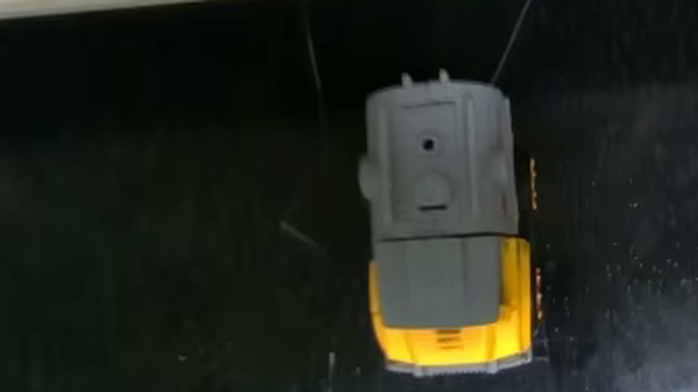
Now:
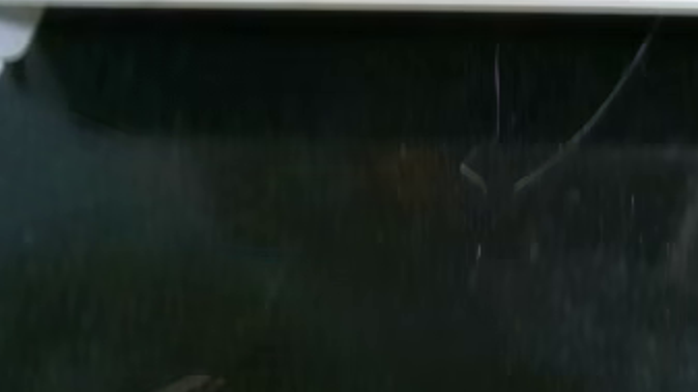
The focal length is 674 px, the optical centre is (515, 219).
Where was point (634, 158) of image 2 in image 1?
[545, 174]
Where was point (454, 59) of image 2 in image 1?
[240, 26]
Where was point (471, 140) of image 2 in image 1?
[290, 172]
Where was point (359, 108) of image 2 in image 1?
[104, 137]
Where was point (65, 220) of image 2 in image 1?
out of view
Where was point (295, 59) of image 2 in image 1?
out of view
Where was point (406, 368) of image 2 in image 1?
out of view
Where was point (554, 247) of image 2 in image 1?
hidden
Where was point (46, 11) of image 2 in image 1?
out of view
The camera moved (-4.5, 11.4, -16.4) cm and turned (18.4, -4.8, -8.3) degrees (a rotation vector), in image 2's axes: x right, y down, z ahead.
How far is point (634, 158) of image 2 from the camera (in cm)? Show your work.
Match in image 1: (545, 174)
Lens distortion: small
Without the rotation = (545, 174) rotated by (-18.4, 4.8, 8.3) degrees = (594, 404)
Parallax in y = 404 - 158 = 246 px
Pixels from centre = 404 - 219 = 185 px
Depth = (focal length × move down - pixels from centre × move ahead) / parallax = (674 × 11.4 - 185 × (-16.4)) / 246 = (7683.6 - (-3034)) / 246 = 10717.6 / 246 = 43.6 cm
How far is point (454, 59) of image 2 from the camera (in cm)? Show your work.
Match in image 1: (240, 26)
Lens distortion: small
Without the rotation = (240, 26) rotated by (-18.4, 4.8, 8.3) degrees = (328, 218)
Parallax in y = 218 - 59 = 159 px
Pixels from centre = 218 - 219 = -1 px
Depth = (focal length × move down - pixels from centre × move ahead) / parallax = (674 × 11.4 - (-1) × (-16.4)) / 159 = (7683.6 - 16.4) / 159 = 7667.2 / 159 = 48.2 cm
